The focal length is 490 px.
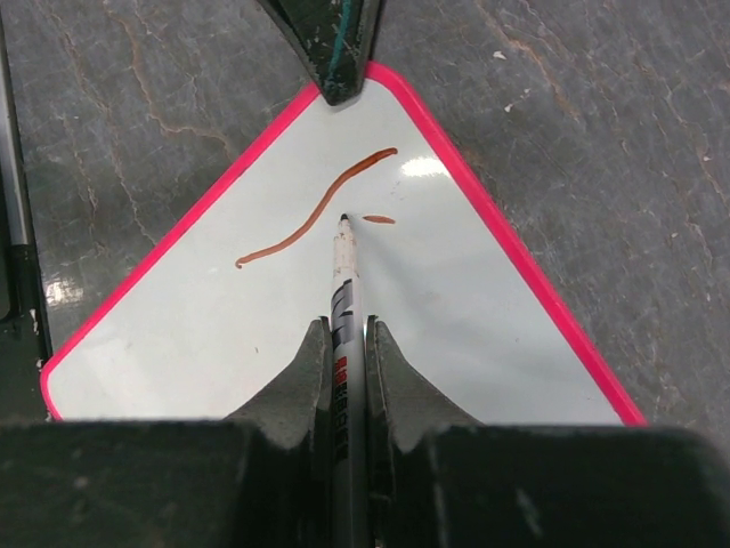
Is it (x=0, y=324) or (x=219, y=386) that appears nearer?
(x=219, y=386)

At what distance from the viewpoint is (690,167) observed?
431 millimetres

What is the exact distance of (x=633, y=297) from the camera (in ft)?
1.337

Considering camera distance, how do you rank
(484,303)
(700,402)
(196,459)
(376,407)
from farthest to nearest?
(700,402)
(484,303)
(376,407)
(196,459)

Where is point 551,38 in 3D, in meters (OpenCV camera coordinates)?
(0.162, -0.204, 0.427)

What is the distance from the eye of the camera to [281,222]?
20.3 cm

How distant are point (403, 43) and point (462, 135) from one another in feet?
0.297

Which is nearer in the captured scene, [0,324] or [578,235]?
[0,324]

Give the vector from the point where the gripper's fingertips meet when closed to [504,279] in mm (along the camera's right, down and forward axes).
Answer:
(52, -15, 23)

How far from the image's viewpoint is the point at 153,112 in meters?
0.369

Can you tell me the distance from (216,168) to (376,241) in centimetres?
22.7

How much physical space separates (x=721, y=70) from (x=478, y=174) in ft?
0.851

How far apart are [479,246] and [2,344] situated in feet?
1.097

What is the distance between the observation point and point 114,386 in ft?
0.910

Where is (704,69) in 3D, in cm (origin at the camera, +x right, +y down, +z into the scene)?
(30.7, -18.5, 44.6)

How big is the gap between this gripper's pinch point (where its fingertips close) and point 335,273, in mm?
23

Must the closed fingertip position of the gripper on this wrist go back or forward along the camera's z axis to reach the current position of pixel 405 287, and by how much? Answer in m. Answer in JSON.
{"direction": "forward", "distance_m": 0.039}

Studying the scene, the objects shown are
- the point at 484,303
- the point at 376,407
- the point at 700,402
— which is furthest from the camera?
the point at 700,402

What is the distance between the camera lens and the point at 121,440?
3.4 cm

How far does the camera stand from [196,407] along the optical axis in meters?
0.255

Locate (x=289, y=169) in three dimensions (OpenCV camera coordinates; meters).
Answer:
(-0.030, -0.041, 0.194)

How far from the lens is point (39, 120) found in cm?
35.7

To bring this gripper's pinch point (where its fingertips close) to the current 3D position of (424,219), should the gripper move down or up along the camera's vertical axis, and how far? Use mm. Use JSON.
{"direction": "up", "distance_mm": 37}

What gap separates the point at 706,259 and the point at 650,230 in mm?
56

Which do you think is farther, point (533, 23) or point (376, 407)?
point (533, 23)

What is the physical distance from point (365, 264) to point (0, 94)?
13.23 inches

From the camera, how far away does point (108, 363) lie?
10.78 inches
